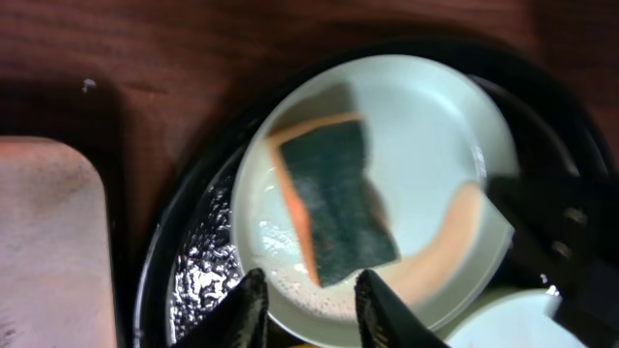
Q: lateral offset of the sponge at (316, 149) from the end effector's fingertips. Give it in cm.
Right: 0.4 cm
By how much should the gripper move forward to bring its tips level with the sponge? Give it in cm.
Approx. 8.8 cm
